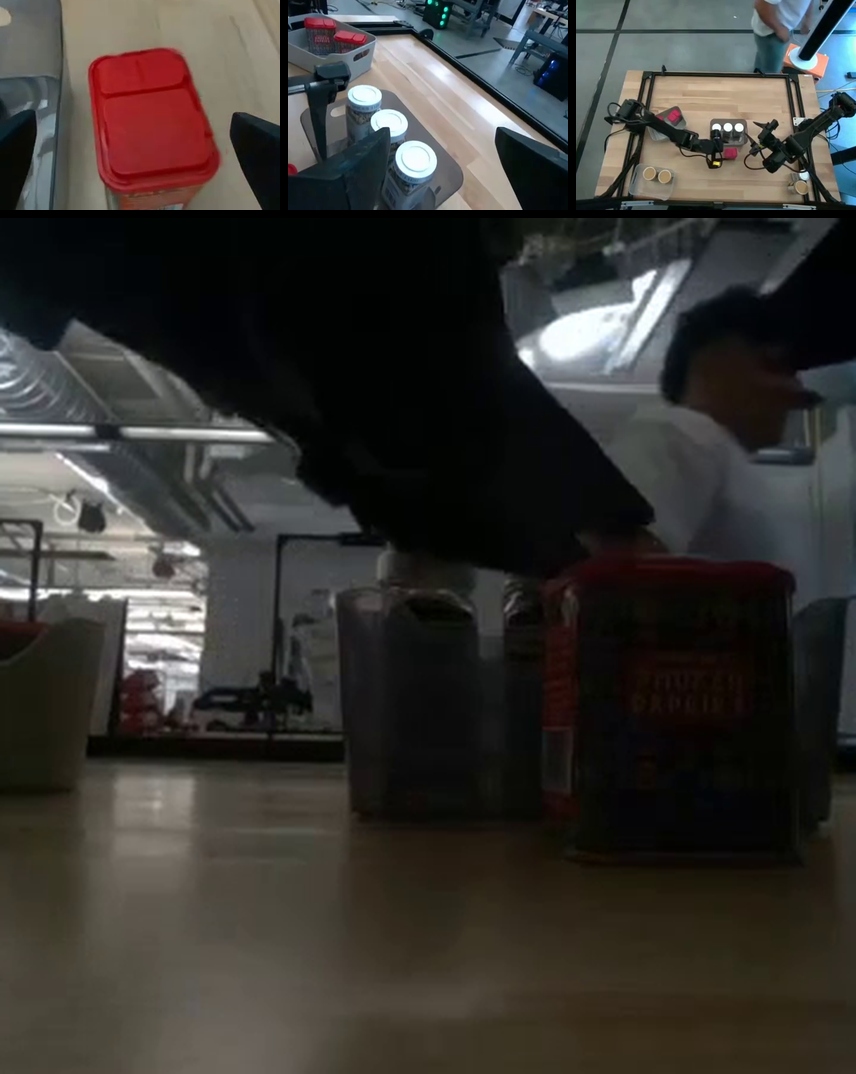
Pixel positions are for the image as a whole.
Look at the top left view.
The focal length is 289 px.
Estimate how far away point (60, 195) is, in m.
0.179
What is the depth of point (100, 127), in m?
0.117
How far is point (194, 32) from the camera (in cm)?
25.8
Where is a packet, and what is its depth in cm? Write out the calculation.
Location: (151, 125)
Edges: (95, 145), (209, 125)
Apparent size = √((209 - 95)² + (145 - 125)²) = 116 px
Real size ≈ 4.6 cm
Distance from the camera = focal length × real size / apparent size = 289 × 4.6 / 116 = 11.5 cm
